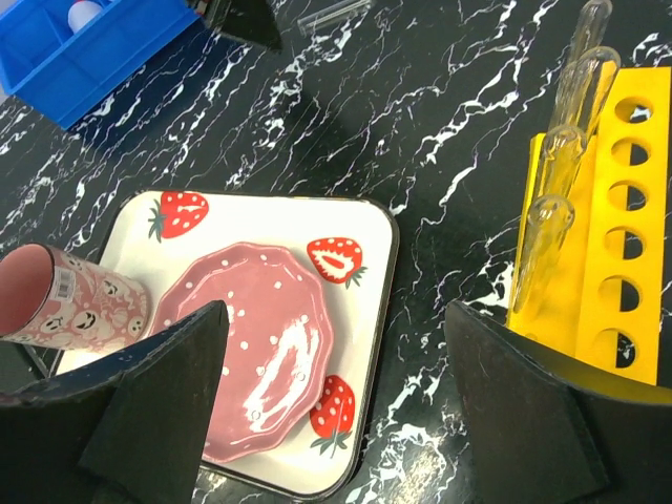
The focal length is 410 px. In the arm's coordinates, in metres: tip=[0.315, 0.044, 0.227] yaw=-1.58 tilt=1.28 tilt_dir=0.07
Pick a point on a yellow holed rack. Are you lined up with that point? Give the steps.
Yellow holed rack: pixel (580, 320)
Going straight down, the gripper lands at: (411, 377)
Error right in the image ≈ 0.111 m
Error up in the image ≈ 0.016 m
Image right, in the arm's axes = (cos(yaw), sin(yaw)) = (cos(-1.58), sin(-1.58)) = (-0.009, -1.000)
Image up, in the arm's axes = (-sin(yaw), cos(yaw)) = (1.000, -0.009)
Move = error right × image right + error up × image up = 0.111 × (-0.009, -1.000) + 0.016 × (1.000, -0.009) = (0.015, -0.111) m
New position = tip + move = (0.315, 0.044) + (0.015, -0.111) = (0.330, -0.067) m
Distance to move = √(0.015² + (-0.111)²) = 0.112 m
Lined up (within 0.02 m)? 0.112 ≥ 0.02, so no
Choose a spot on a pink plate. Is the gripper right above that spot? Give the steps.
Pink plate: pixel (280, 335)
Going straight down, the gripper lands at: (411, 377)
Error right in the image ≈ -0.114 m
Error up in the image ≈ 0.041 m
Image right, in the arm's axes = (cos(yaw), sin(yaw)) = (cos(-1.58), sin(-1.58)) = (-0.009, -1.000)
Image up, in the arm's axes = (-sin(yaw), cos(yaw)) = (1.000, -0.009)
Move = error right × image right + error up × image up = -0.114 × (-0.009, -1.000) + 0.041 × (1.000, -0.009) = (0.042, 0.114) m
New position = tip + move = (0.315, 0.044) + (0.042, 0.114) = (0.357, 0.158) m
Distance to move = √(0.042² + 0.114²) = 0.121 m
Lined up (within 0.02 m)? 0.121 ≥ 0.02, so no
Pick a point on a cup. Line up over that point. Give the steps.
Cup: pixel (61, 301)
Going straight down, the gripper lands at: (411, 377)
Error right in the image ≈ -0.277 m
Error up in the image ≈ 0.061 m
Image right, in the arm's axes = (cos(yaw), sin(yaw)) = (cos(-1.58), sin(-1.58)) = (-0.009, -1.000)
Image up, in the arm's axes = (-sin(yaw), cos(yaw)) = (1.000, -0.009)
Move = error right × image right + error up × image up = -0.277 × (-0.009, -1.000) + 0.061 × (1.000, -0.009) = (0.063, 0.276) m
New position = tip + move = (0.315, 0.044) + (0.063, 0.276) = (0.378, 0.320) m
Distance to move = √(0.063² + 0.276²) = 0.283 m
Lined up before the move (within 0.02 m)? 0.283 ≥ 0.02, so no
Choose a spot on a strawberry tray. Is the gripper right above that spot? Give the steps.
Strawberry tray: pixel (343, 240)
Going straight down, the gripper lands at: (411, 377)
Error right in the image ≈ -0.054 m
Error up in the image ≈ 0.130 m
Image right, in the arm's axes = (cos(yaw), sin(yaw)) = (cos(-1.58), sin(-1.58)) = (-0.009, -1.000)
Image up, in the arm's axes = (-sin(yaw), cos(yaw)) = (1.000, -0.009)
Move = error right × image right + error up × image up = -0.054 × (-0.009, -1.000) + 0.130 × (1.000, -0.009) = (0.130, 0.053) m
New position = tip + move = (0.315, 0.044) + (0.130, 0.053) = (0.445, 0.097) m
Distance to move = √(0.130² + 0.053²) = 0.140 m
Lined up (within 0.02 m)? 0.140 ≥ 0.02, so no
